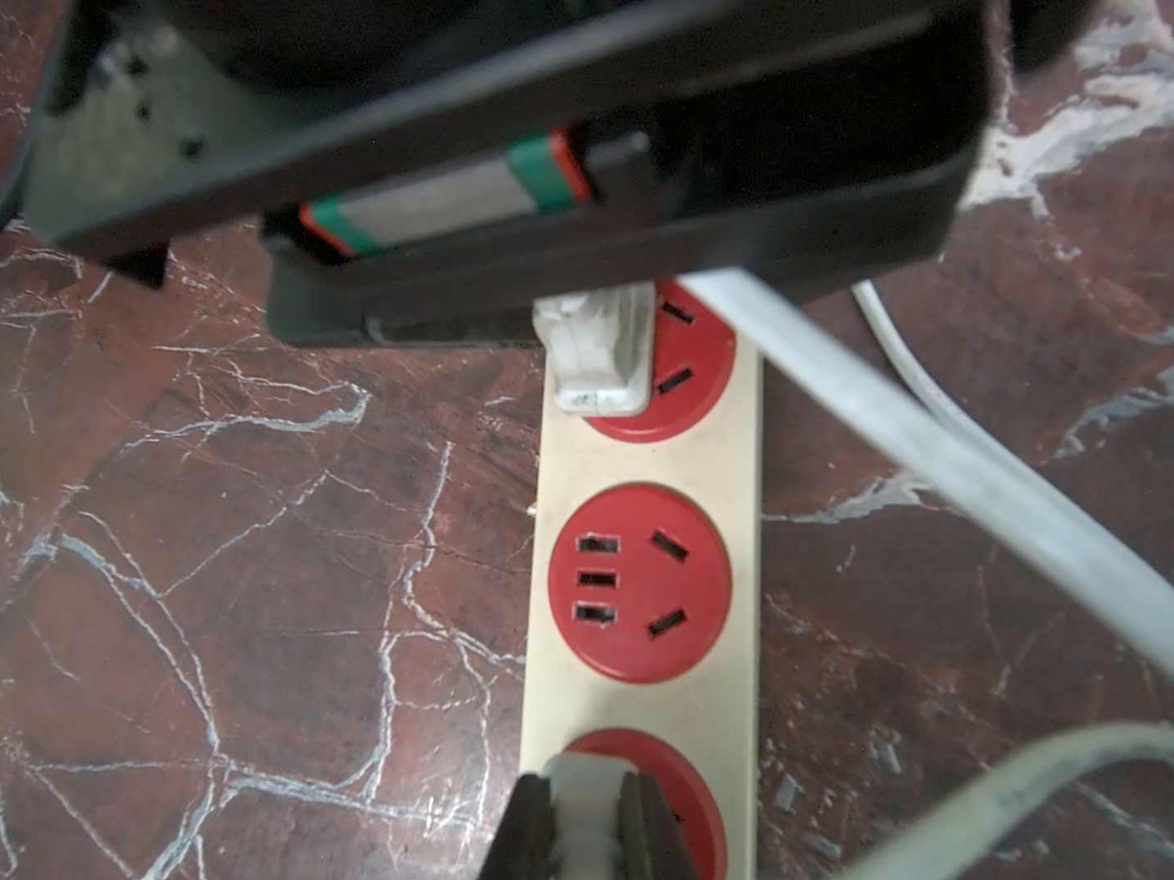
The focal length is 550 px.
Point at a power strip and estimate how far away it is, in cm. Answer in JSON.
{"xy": [693, 710], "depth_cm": 10.6}
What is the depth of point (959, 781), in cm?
11.9
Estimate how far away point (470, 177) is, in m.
0.051
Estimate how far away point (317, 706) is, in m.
0.158
